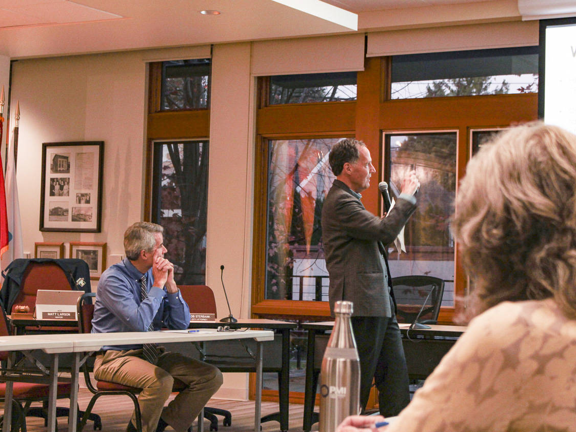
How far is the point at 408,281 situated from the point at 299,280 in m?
1.54

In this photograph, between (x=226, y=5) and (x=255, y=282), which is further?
(x=255, y=282)

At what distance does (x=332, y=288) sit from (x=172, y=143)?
397cm

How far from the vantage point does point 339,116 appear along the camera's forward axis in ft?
21.4

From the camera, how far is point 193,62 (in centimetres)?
718

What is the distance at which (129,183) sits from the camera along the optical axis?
23.7ft

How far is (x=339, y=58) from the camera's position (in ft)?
21.2

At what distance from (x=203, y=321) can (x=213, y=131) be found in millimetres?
2404

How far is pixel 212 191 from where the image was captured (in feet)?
22.6

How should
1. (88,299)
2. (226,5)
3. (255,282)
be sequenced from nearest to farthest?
(88,299) < (226,5) < (255,282)

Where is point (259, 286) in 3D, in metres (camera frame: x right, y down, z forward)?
(-0.26, 0.64, 6.78)

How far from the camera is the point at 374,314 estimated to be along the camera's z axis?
353cm

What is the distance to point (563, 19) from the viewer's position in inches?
220

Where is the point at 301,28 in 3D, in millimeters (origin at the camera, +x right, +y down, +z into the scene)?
(110, -1540, 6157)

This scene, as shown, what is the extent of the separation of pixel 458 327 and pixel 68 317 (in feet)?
8.48

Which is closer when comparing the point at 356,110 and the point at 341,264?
the point at 341,264

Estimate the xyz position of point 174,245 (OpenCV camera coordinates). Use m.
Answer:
(-1.09, 0.28, 7.18)

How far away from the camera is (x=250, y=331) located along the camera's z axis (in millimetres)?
4065

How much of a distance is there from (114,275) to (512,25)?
12.6ft

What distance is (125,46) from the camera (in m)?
6.88

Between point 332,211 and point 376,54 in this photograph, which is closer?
point 332,211

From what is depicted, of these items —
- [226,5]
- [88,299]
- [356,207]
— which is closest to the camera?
[356,207]

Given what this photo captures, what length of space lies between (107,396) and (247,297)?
157 cm
